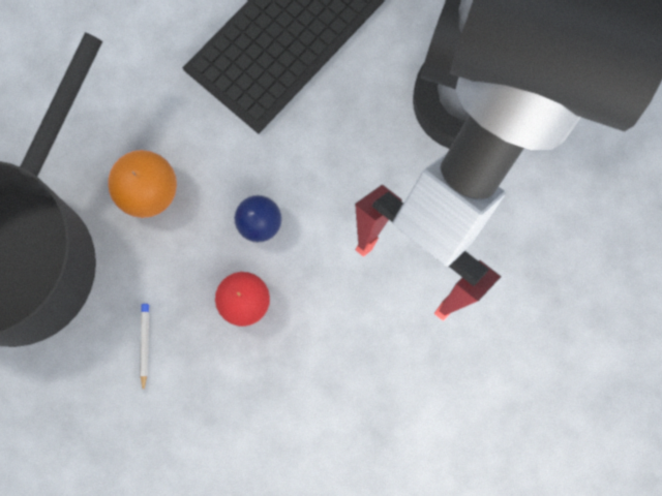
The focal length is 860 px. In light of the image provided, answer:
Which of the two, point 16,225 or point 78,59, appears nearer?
point 78,59

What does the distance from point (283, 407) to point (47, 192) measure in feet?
1.25

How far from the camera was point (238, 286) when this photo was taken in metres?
0.97

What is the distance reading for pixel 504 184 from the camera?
3.459 ft

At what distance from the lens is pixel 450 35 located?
2.897 feet

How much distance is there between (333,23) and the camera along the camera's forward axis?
1.08 m

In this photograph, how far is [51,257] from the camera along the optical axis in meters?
1.04

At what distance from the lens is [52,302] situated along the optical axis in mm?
931

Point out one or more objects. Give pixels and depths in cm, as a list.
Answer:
- ball [258,218]: 99.3 cm
- pencil [144,344]: 101.1 cm

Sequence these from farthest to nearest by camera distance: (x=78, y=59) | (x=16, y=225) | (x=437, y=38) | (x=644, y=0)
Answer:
(x=16, y=225) → (x=78, y=59) → (x=437, y=38) → (x=644, y=0)

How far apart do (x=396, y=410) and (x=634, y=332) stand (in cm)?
29.3

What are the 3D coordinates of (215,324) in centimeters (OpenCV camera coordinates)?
(-13.7, 9.2, 102.4)

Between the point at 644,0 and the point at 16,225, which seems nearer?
the point at 644,0

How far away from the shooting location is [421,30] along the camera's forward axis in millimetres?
1099

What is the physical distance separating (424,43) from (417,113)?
0.10 m

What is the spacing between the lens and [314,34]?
3.561ft

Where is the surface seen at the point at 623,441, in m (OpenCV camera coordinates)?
(0.333, 0.221, 0.988)

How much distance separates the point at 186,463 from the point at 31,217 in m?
0.35
